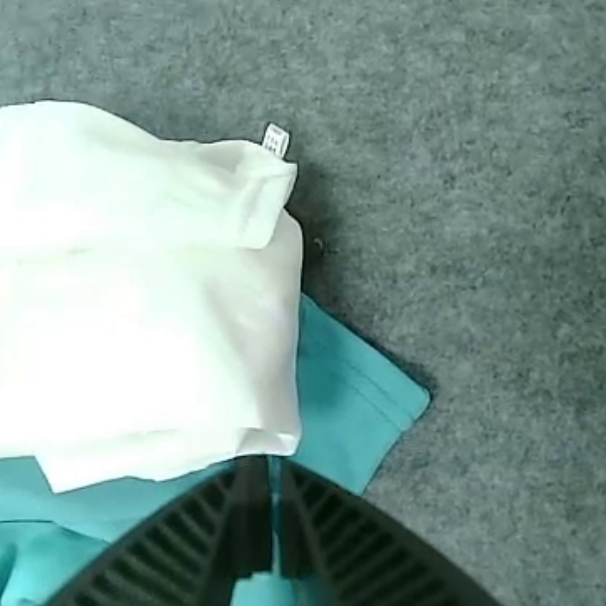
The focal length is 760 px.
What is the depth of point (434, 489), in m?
0.280
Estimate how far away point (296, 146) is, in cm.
28.7
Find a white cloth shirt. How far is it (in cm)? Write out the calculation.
Position in the image: (65, 289)
Edge pixels: (59, 490), (62, 102)
Apparent span = √((62 - 59)² + (490 - 102)²) = 388 px
Actual span ≈ 12.2 cm
Distance = focal length · actual span / apparent span = 760 · 12.2 / 388 = 23.9 cm
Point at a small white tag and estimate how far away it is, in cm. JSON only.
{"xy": [276, 139], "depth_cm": 28.3}
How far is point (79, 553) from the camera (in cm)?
25.2
